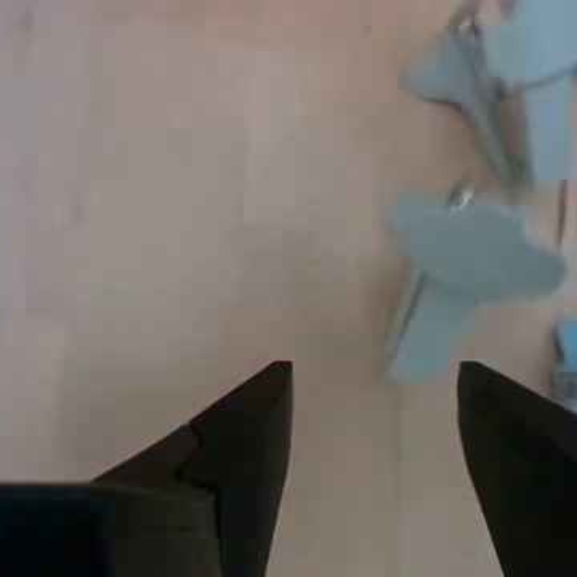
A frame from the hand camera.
Robot: what's my move to the grey-green staple remover at (465, 263) in my own frame, on all axes? No need to be exact.
Answer:
1 inch to the right / 1 inch up / 1 inch forward
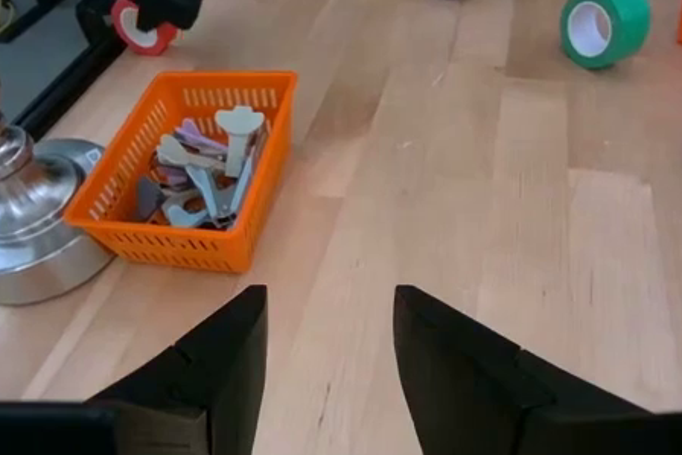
Robot: what's my move to the green tape roll at (602, 23) in my own frame, on all axes? No need to be exact.
Answer:
9 inches to the right / 3 inches up / 12 inches forward
